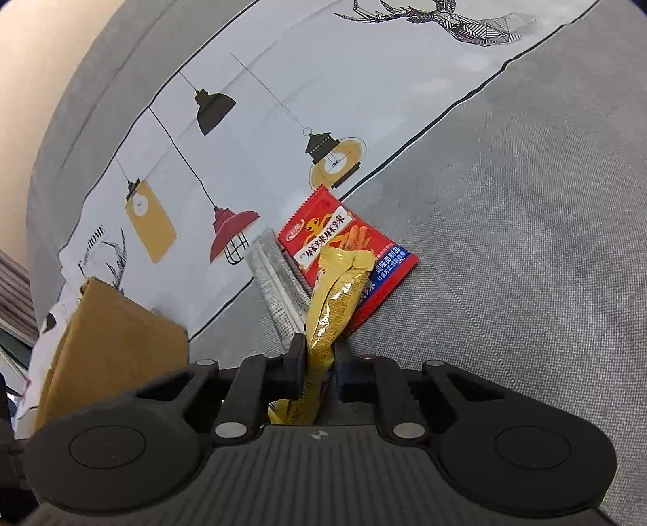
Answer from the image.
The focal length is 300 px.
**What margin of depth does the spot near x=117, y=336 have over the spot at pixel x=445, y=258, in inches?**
Approx. 3.2 inches.

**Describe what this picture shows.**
A black gripper reaches over grey fabric with a printed lamp pattern, where a gold sachet, a silver sachet and a red snack packet lie together, with a brown box-like object to the left.

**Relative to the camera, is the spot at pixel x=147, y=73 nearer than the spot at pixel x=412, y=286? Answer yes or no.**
No.

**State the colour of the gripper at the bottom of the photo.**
black

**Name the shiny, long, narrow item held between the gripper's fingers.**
a wrapped stick sachet

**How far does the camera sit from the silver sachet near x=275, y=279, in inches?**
Approx. 9.4 inches.

